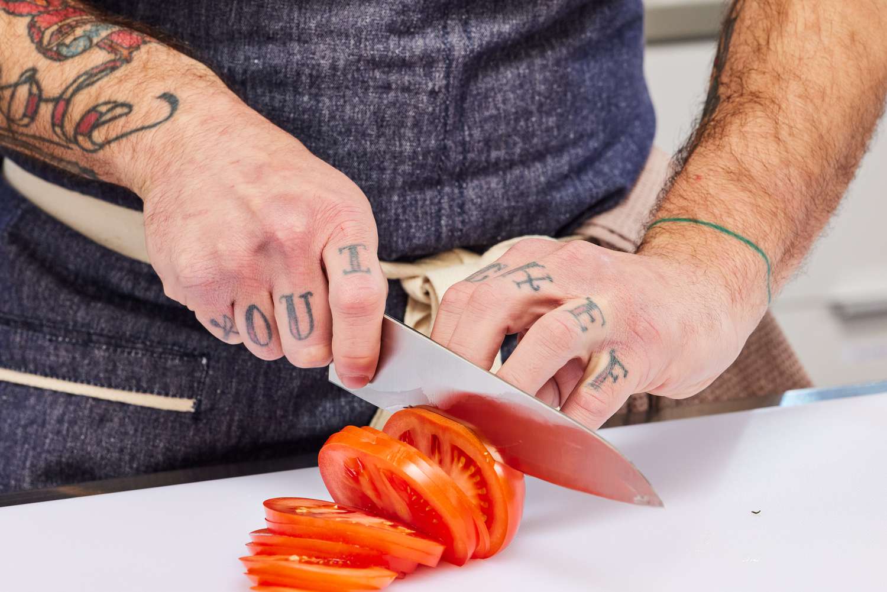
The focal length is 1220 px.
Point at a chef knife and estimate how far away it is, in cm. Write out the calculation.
Pixel: (499, 416)
Endpoints: (332, 366), (661, 504)
Apparent span = sqrt((661 - 332)**2 + (504 - 366)**2) = 357 px
Physical span ~ 17.2 cm
Distance from the camera = focal length * physical span / apparent span = 1220 * 17.2 / 357 = 58.8 cm
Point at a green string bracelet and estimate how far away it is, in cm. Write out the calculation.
Pixel: (727, 233)
Endpoints: (659, 218), (769, 264)
Apparent span = sqrt((769 - 659)**2 + (264 - 218)**2) = 119 px
Physical span ~ 6.5 cm
Distance from the camera = focal length * physical span / apparent span = 1220 * 6.5 / 119 = 66.6 cm
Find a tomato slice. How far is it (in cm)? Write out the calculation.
Pixel: (349, 529)
Endpoints: (264, 506), (442, 552)
Apparent span = sqrt((442 - 264)**2 + (552 - 506)**2) = 184 px
Physical span ~ 8.4 cm
Distance from the camera = focal length * physical span / apparent span = 1220 * 8.4 / 184 = 55.7 cm
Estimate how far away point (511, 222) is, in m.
0.747
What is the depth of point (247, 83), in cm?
70.8
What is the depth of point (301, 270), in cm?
57.8
